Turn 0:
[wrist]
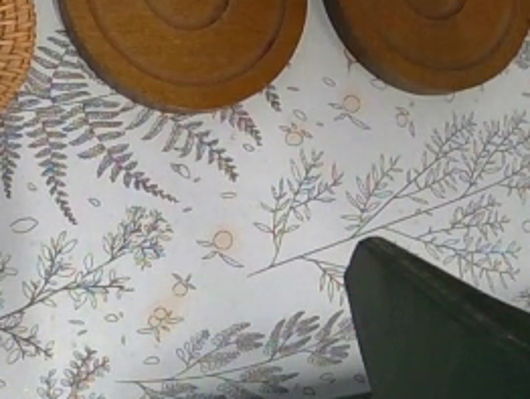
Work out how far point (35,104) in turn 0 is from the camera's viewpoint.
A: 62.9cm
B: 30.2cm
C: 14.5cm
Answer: B
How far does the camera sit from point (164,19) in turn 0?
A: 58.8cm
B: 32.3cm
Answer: B
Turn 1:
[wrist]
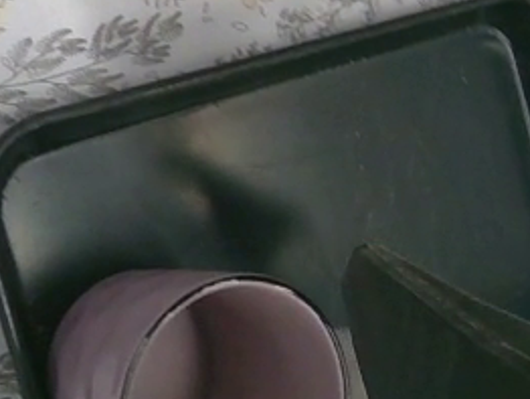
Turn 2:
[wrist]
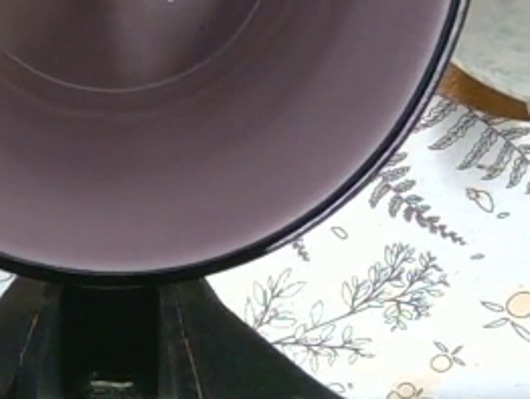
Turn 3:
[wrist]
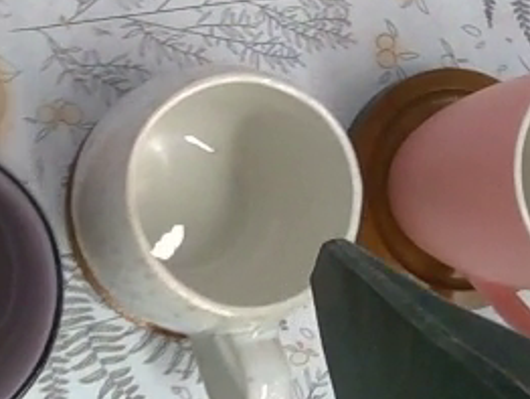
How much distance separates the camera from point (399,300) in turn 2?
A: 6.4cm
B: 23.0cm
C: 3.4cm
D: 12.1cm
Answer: B
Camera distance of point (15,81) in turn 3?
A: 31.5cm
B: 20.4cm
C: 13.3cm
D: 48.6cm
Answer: A
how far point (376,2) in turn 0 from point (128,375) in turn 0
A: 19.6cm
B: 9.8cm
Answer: A
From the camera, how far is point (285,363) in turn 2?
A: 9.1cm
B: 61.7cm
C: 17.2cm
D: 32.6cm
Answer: A
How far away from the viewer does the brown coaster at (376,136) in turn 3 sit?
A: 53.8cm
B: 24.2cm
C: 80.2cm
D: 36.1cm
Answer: D
